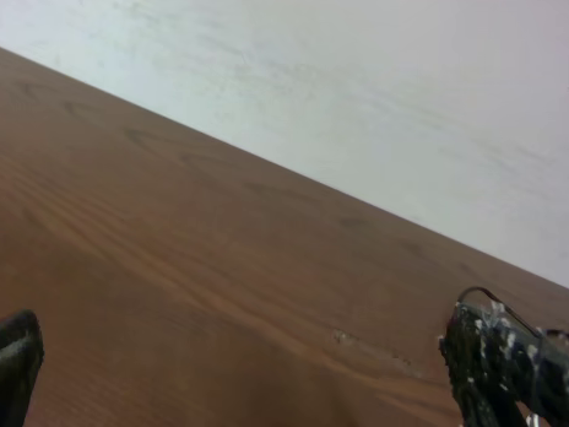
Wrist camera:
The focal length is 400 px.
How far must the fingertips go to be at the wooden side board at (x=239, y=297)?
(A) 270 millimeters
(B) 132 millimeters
(A) 270 millimeters
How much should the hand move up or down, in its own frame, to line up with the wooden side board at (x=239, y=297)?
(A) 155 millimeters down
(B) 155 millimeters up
(A) 155 millimeters down
